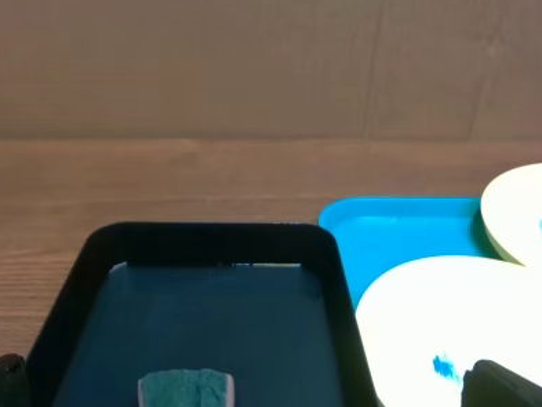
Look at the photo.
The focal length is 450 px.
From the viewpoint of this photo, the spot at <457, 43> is 22.4 in away.
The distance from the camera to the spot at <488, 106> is 24.0 in.
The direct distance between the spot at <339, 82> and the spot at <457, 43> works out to 5.8 in.
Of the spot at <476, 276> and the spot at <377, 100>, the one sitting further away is the spot at <377, 100>.
